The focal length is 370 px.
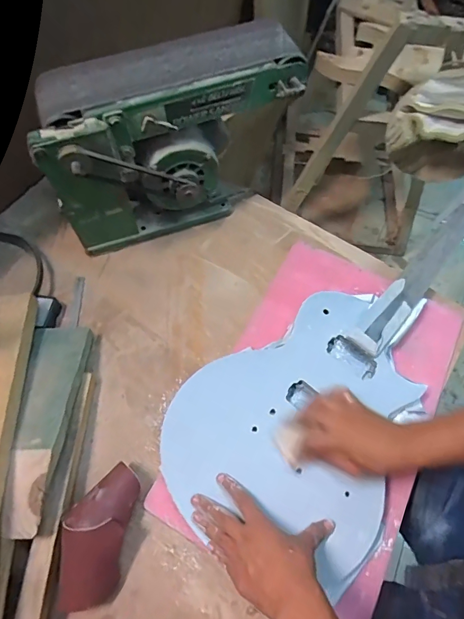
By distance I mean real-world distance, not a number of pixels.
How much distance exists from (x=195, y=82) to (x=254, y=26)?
0.148 m

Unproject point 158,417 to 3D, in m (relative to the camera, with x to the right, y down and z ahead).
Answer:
(-0.118, 0.174, 0.602)

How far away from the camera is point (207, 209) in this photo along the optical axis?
0.755 meters

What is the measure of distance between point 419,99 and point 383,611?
978 millimetres

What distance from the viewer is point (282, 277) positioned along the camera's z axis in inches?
28.15

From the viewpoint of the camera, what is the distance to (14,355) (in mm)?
564

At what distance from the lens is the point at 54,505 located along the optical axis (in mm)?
514

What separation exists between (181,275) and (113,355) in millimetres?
197

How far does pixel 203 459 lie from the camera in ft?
1.734

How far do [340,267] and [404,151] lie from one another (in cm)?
38.7

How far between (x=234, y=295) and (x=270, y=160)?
1.256 meters

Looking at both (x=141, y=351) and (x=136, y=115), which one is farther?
(x=141, y=351)

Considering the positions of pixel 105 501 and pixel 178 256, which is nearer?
pixel 105 501

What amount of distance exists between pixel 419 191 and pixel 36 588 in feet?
4.811

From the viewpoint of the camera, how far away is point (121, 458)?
57.4 cm

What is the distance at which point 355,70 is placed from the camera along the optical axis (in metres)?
1.079

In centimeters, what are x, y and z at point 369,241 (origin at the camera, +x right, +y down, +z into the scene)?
(60.8, -29.8, 164.6)

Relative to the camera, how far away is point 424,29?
838mm

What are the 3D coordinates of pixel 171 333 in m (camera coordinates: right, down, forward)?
(-0.107, 0.042, 0.668)

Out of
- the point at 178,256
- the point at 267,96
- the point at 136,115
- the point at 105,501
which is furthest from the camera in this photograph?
the point at 178,256

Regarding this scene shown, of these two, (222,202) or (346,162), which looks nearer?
(222,202)

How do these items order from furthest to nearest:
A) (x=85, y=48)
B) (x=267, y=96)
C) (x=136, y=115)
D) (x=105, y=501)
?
(x=85, y=48), (x=267, y=96), (x=136, y=115), (x=105, y=501)

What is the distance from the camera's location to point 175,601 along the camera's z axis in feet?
1.631
